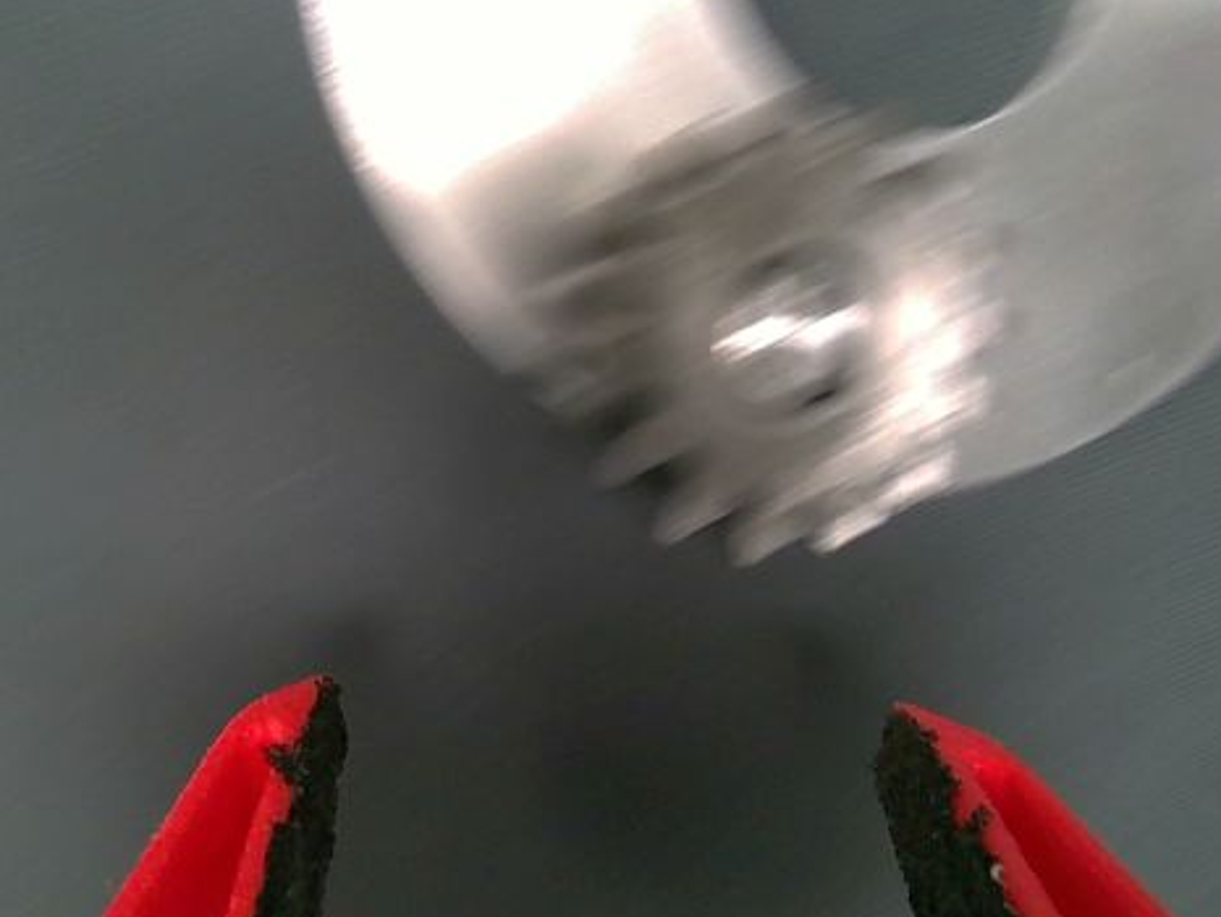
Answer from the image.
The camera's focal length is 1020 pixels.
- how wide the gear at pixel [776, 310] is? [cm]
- Probably around 4.9 centimeters.
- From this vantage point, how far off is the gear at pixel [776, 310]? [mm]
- Its depth is about 116 millimeters.
